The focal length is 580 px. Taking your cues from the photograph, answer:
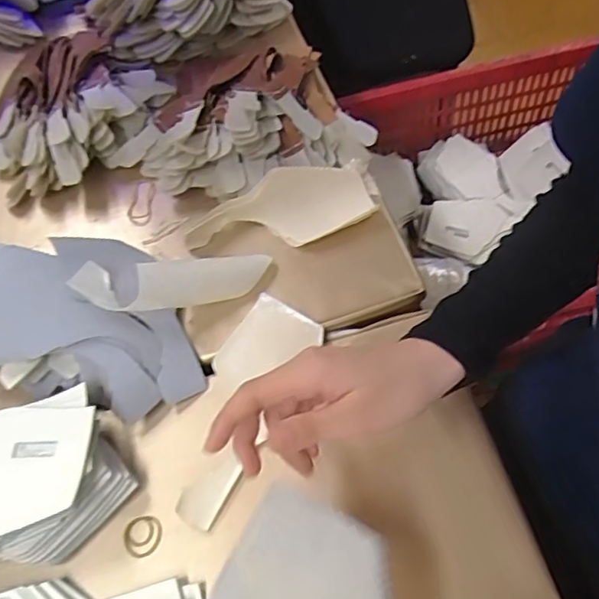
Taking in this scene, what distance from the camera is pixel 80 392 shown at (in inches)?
17.13

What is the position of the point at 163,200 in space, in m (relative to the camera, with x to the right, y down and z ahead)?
(-0.135, -0.099, 0.568)

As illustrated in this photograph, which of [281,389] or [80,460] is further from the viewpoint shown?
[80,460]

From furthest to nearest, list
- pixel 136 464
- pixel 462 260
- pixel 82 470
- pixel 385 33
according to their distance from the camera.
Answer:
pixel 385 33 → pixel 462 260 → pixel 136 464 → pixel 82 470

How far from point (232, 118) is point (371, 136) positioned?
0.151 metres

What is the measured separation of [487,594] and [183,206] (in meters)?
0.412

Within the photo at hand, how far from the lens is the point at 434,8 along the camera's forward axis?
134.4cm

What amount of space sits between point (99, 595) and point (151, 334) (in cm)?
18.7

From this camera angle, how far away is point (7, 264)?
0.473 meters

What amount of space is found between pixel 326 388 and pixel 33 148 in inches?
17.05

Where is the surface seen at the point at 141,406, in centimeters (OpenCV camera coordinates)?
(-12.4, 8.3, 45.7)

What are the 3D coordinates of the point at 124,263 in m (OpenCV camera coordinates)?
(-0.153, -0.032, 0.502)

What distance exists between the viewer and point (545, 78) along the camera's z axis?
89.5 centimetres

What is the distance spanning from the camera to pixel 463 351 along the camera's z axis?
39.2 centimetres

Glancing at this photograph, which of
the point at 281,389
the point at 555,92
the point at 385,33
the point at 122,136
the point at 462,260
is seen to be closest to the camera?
the point at 281,389

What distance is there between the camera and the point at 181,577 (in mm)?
413

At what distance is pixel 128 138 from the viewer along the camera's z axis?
0.600 meters

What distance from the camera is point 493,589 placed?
0.399 meters

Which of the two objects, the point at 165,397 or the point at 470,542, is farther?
the point at 165,397

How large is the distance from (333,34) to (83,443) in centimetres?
108.7

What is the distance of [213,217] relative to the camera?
0.532 meters

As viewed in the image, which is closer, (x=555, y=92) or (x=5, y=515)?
(x=5, y=515)

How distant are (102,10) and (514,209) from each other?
0.624 meters
